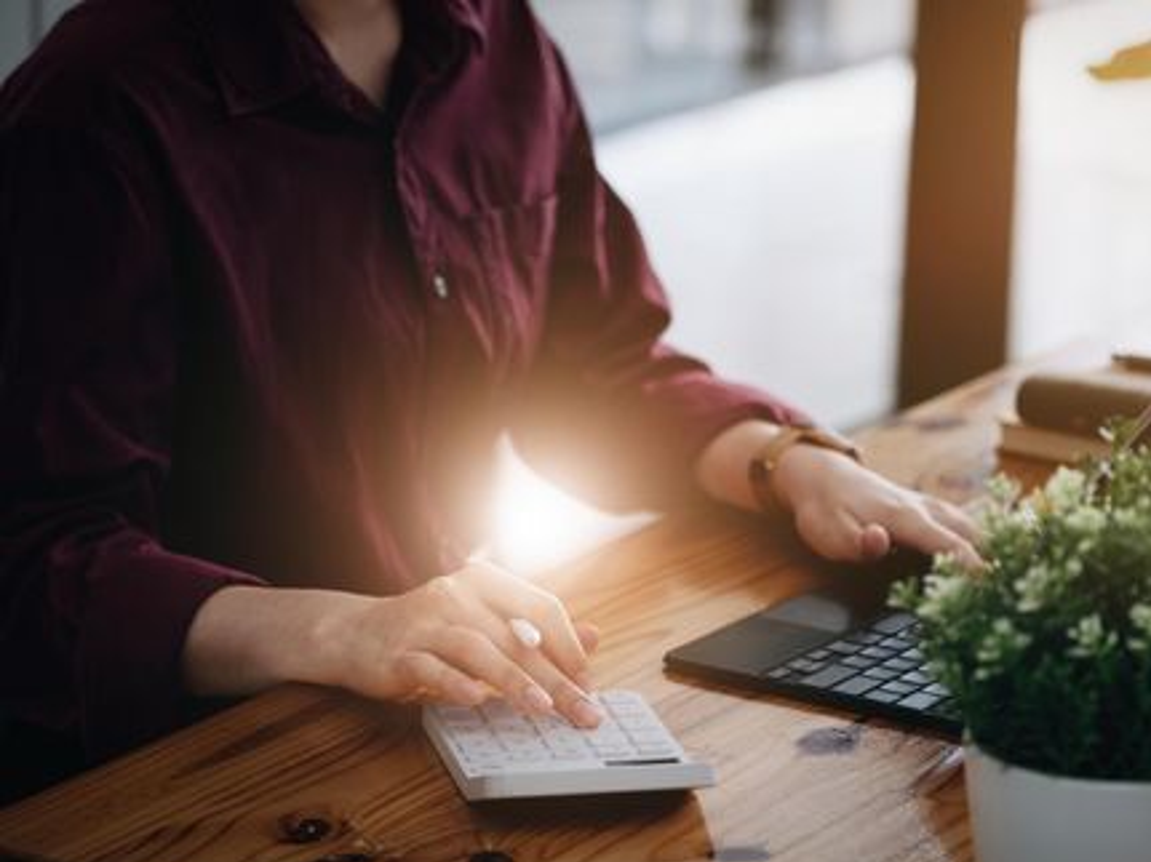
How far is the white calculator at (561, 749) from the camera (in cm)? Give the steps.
Edges: (423, 709), (714, 782)
Physical size ≈ 14.4 cm
Size in pixels = √((714 − 423)² + (782 − 709)²) = 300 px
Focal length ≈ 3170 px
Distance = focal length × physical size ÷ size in pixels = 3170 × 14.4 ÷ 300 = 152.2 cm
